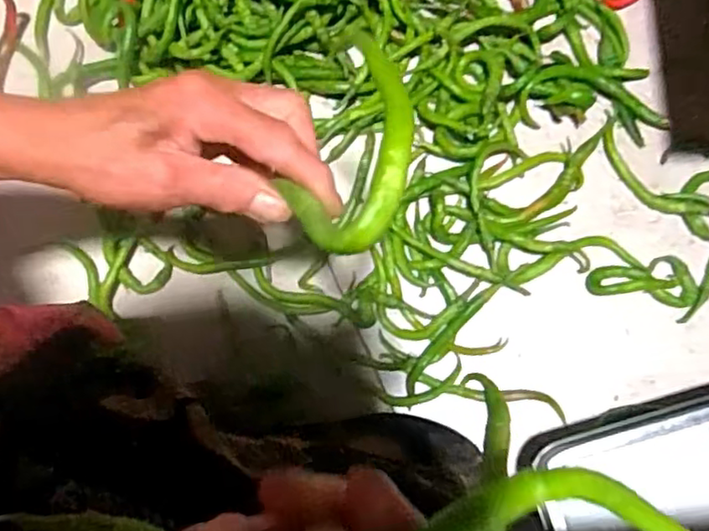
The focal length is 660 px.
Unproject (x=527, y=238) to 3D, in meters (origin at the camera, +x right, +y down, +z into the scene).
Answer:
(0.172, -0.027, 0.654)

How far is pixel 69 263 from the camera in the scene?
0.67 meters

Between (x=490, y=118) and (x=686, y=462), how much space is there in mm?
361

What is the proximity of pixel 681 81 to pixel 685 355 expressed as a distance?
311 millimetres

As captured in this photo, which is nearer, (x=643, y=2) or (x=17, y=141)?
(x=17, y=141)

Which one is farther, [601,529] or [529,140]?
[529,140]

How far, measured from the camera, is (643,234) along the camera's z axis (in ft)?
2.24

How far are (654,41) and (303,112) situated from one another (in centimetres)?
57.9

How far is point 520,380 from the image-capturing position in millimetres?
649

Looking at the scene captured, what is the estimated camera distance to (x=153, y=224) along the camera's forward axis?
0.68 meters

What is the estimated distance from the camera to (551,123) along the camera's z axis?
2.325 feet

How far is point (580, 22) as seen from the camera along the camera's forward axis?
72.6cm

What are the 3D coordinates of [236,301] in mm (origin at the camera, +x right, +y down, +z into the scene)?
(-120, 37, 672)

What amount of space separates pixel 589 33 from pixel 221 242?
18.23 inches

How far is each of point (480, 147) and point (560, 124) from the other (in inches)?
4.24

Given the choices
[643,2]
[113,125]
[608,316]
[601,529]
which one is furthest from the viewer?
[643,2]

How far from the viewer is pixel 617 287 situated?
656 mm

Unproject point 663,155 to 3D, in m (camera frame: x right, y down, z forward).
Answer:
(0.328, -0.117, 0.698)

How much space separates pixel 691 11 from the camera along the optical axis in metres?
0.72

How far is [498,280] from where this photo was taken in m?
0.65

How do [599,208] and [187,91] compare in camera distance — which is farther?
[599,208]

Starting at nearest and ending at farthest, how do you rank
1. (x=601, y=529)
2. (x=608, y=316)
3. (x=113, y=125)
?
(x=113, y=125) < (x=601, y=529) < (x=608, y=316)

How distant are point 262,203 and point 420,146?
1.320 feet
